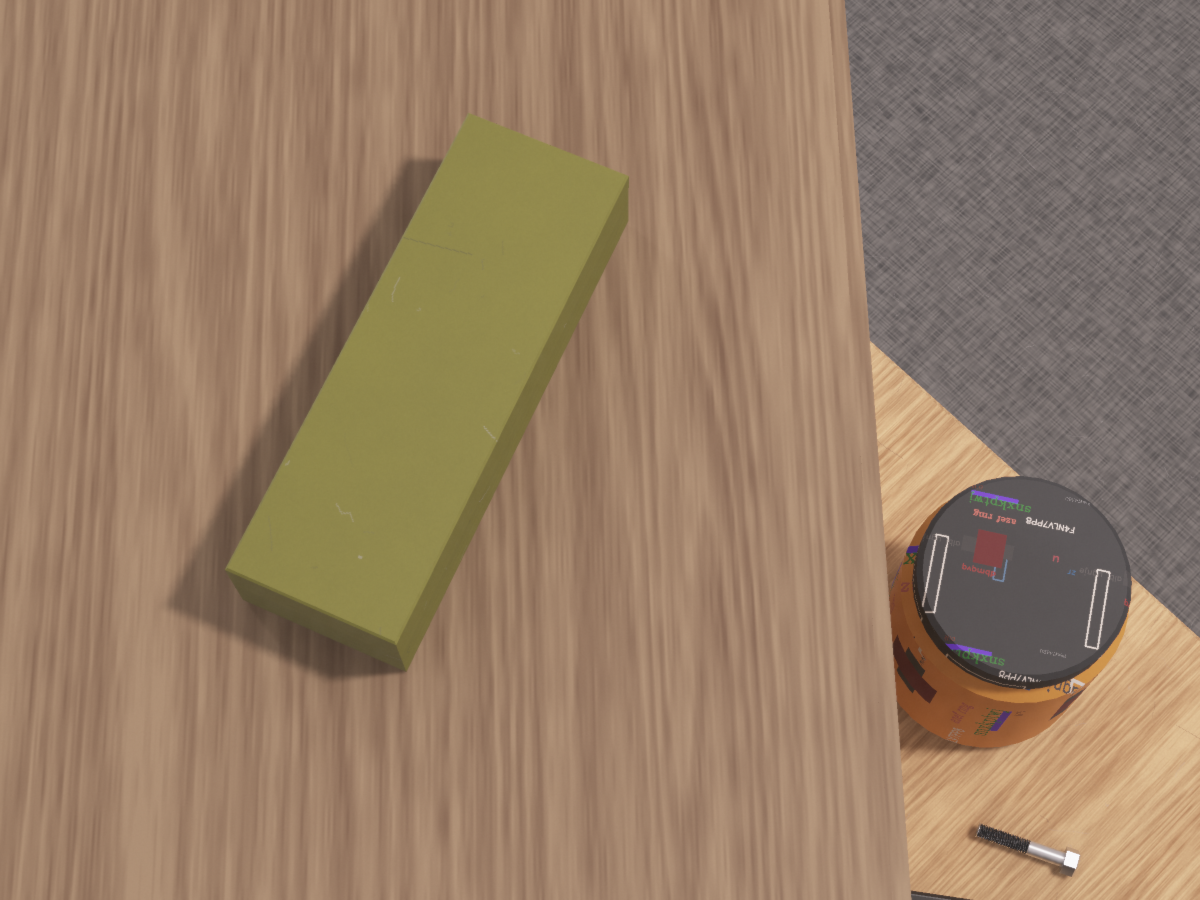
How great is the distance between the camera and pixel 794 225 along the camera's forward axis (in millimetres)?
486

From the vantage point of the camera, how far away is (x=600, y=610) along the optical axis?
1.487 ft

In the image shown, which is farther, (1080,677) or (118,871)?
(1080,677)

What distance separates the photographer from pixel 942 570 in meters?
0.737

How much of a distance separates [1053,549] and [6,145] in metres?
0.406

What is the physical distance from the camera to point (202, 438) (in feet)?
1.536

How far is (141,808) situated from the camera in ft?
1.440

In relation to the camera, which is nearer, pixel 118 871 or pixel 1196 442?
pixel 118 871

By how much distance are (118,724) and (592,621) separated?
0.344 ft

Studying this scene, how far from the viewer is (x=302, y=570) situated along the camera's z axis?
43.2 centimetres

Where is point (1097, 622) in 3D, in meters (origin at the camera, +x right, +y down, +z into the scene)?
(0.176, 0.061, 0.730)

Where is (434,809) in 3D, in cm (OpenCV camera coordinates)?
(-3.5, 7.6, 43.8)

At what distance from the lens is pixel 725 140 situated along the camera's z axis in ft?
1.620

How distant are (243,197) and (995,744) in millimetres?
433

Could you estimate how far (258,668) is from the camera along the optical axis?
449mm

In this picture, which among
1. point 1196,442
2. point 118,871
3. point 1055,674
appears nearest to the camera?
point 118,871

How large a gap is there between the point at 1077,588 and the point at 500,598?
1.114 feet
